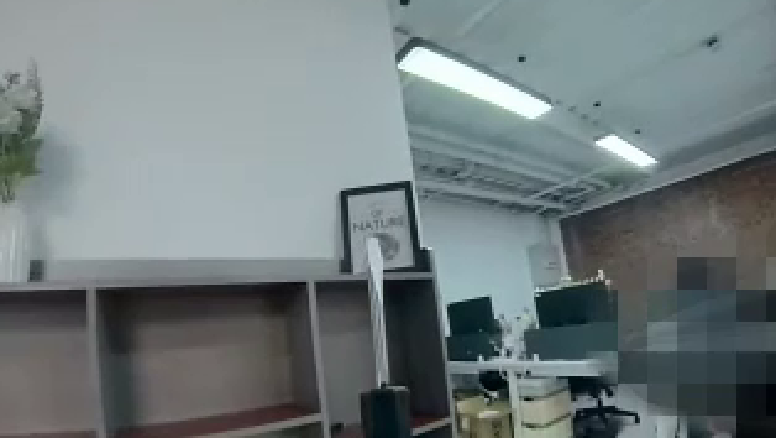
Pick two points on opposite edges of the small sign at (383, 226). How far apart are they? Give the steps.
Physical size ≈ 14.8 cm
Opposite edges: (344, 230), (415, 224)
Size in pixels = √((415 - 344)² + (230 - 224)²) = 71 px
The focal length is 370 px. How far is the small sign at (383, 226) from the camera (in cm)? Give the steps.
Depth = focal length × physical size / size in pixels = 370 × 14.8 / 71 = 77.1 cm
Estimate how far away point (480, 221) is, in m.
4.985
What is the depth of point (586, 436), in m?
2.883
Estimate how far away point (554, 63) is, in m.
2.446
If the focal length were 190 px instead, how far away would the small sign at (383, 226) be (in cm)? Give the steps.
Depth = focal length × physical size / size in pixels = 190 × 14.8 / 71 = 39.6 cm
